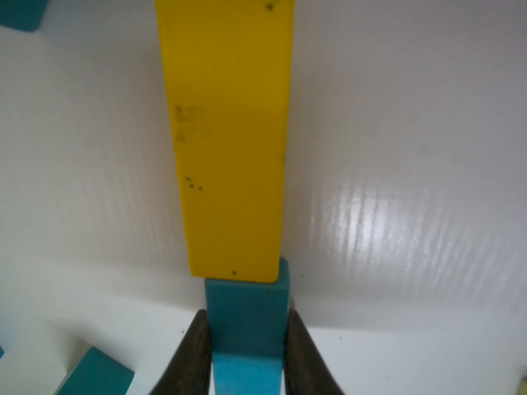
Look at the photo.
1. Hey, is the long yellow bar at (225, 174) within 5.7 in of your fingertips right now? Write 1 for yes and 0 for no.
1
